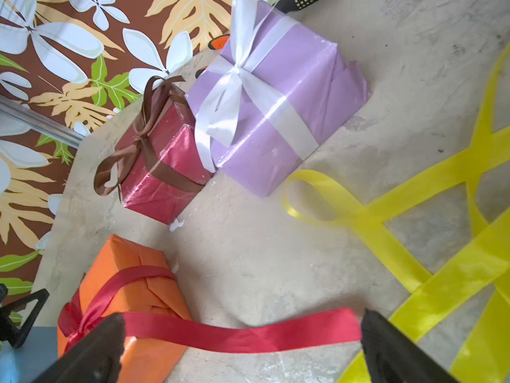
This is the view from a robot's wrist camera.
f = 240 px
TCP correction for the white bow:
2.0 centimetres left, 4.3 centimetres up.
lateral move to align with the orange gift box at x=150, y=357:
8.9 centimetres left.
tool tip to the red ribbon at x=332, y=326 along axis:
6.1 centimetres.
